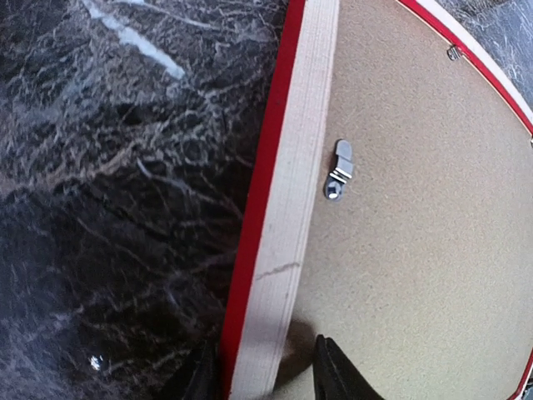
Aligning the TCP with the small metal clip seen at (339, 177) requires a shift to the right.
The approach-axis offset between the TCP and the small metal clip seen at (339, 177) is 1.5 inches.
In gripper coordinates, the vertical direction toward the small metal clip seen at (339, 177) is up.
